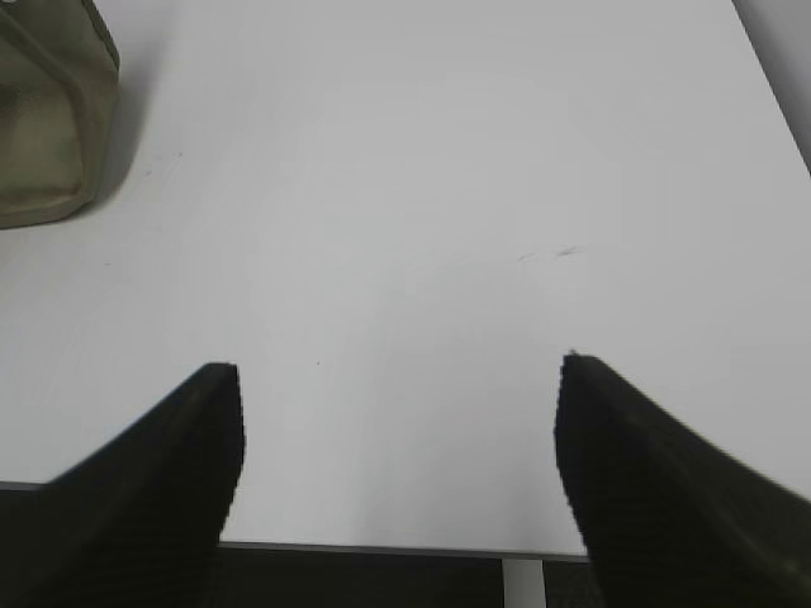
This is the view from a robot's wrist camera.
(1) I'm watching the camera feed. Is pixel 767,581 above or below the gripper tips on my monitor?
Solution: Below
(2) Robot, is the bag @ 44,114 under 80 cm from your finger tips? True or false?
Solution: True
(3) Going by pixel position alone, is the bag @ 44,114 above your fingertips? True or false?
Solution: True
